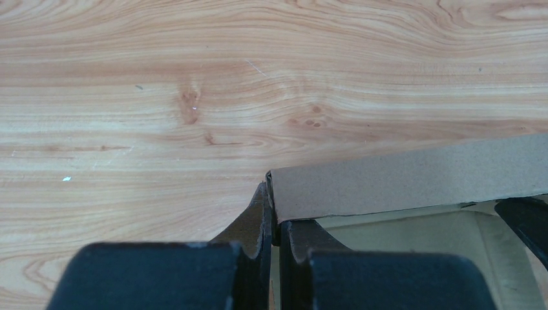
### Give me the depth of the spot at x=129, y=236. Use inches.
7.2

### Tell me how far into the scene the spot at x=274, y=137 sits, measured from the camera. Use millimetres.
195

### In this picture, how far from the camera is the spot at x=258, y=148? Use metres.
0.194

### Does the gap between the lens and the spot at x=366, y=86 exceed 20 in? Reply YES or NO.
NO.

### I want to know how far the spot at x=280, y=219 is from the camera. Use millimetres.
97

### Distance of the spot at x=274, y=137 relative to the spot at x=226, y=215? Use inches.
2.4

